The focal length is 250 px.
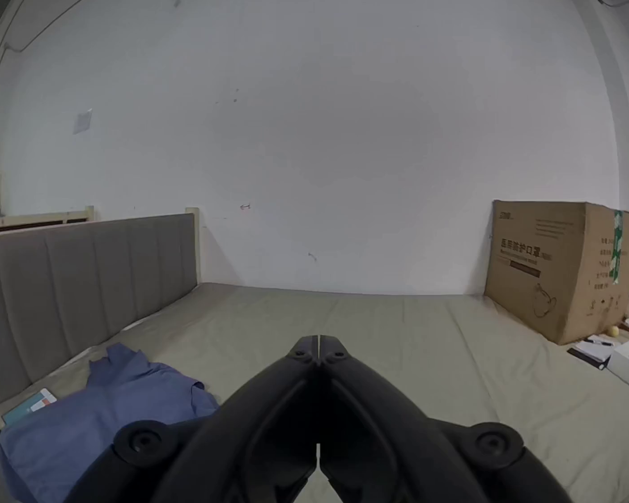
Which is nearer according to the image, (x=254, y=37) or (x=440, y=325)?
(x=440, y=325)

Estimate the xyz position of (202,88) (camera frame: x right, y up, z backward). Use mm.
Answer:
(-603, 848, -1073)

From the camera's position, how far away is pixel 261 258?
47.76 inches

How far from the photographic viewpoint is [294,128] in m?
1.089

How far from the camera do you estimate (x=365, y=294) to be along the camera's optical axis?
1169 millimetres

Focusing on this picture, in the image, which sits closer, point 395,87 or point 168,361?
point 168,361

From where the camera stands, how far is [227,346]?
2.235ft

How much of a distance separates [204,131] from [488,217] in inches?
59.94

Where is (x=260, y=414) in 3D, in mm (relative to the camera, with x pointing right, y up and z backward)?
(-16, -48, -63)

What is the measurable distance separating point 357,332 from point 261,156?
2.865ft

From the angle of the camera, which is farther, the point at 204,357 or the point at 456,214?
the point at 456,214

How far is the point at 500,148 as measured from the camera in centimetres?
101.8

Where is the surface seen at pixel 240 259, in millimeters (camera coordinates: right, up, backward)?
(-362, -43, -1223)

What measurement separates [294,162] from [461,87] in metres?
0.960

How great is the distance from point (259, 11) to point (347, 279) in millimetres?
1551

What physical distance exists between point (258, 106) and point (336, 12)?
0.704 metres

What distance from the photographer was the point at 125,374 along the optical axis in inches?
17.94

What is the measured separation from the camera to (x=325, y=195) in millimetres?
1138

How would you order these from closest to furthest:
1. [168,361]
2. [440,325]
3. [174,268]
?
[168,361]
[440,325]
[174,268]

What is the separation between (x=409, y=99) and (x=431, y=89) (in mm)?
145

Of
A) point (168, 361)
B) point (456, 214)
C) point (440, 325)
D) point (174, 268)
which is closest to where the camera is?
point (168, 361)

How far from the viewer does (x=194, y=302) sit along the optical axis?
0.969 metres

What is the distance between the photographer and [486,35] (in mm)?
877
